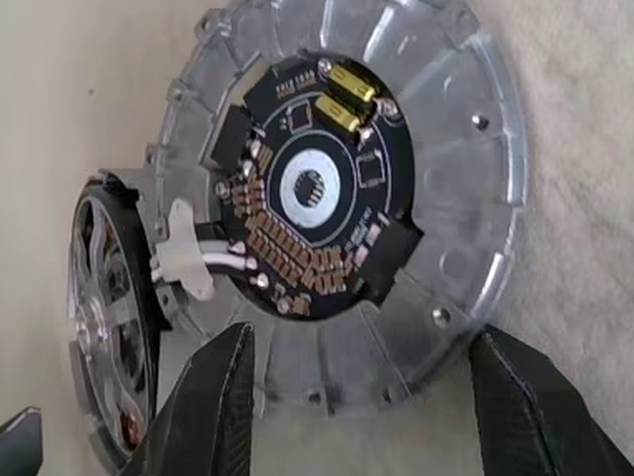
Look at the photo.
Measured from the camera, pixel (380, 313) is 11.8 cm away.
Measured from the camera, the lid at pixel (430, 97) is 11.2 cm away.
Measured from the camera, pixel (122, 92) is 25.4 cm away.
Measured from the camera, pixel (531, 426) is 7.7 cm away.
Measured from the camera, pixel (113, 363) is 18.5 cm away.
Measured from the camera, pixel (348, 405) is 12.1 cm away.
